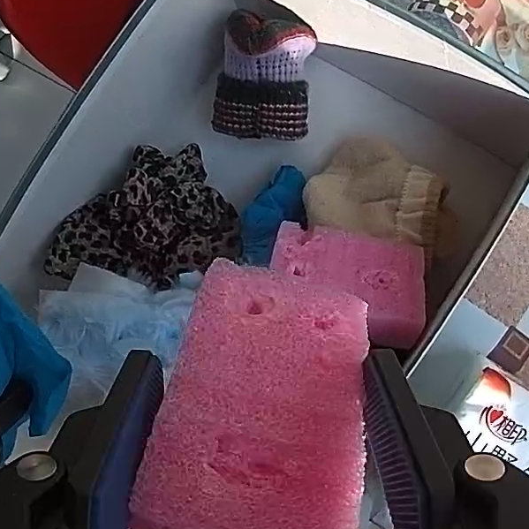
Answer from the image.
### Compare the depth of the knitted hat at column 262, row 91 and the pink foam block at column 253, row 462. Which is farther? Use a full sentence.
Of the knitted hat at column 262, row 91 and the pink foam block at column 253, row 462, the one sitting further away is the knitted hat.

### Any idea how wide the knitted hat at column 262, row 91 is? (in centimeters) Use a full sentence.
The estimated width of the knitted hat at column 262, row 91 is 4.7cm.

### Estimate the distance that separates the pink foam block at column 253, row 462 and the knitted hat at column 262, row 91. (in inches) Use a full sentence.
The knitted hat at column 262, row 91 lies at a distance from the pink foam block at column 253, row 462 of about 9.0in.

